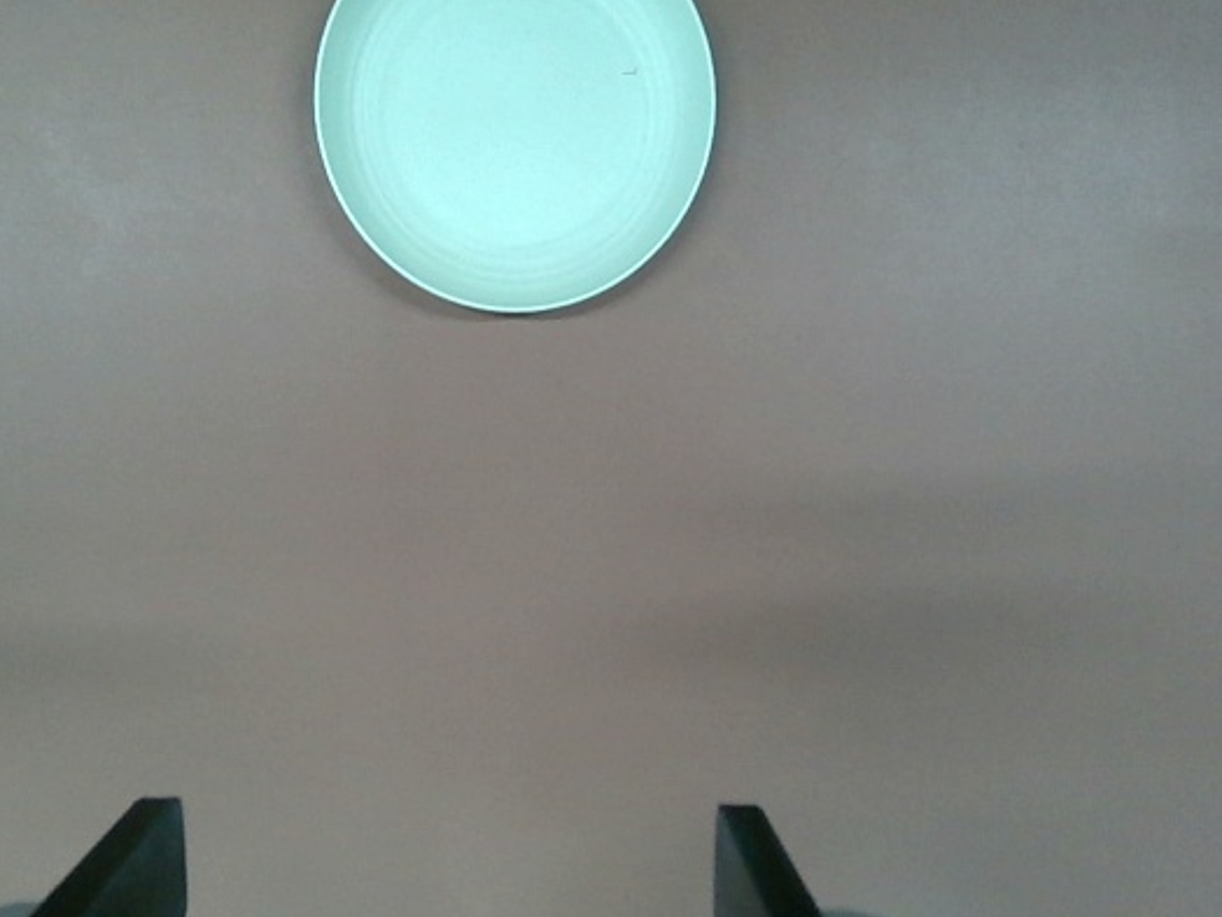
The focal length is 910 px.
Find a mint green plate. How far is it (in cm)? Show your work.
Location: (516, 82)
Endpoints: (318, 122), (712, 122)
Size in the image = 712 - 318 = 394 px
True size ≈ 22.5 cm
Distance from the camera = focal length × true size / size in the image = 910 × 22.5 / 394 = 52.0 cm
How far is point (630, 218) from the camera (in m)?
0.533
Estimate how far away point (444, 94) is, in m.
0.521
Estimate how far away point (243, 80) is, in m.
0.521
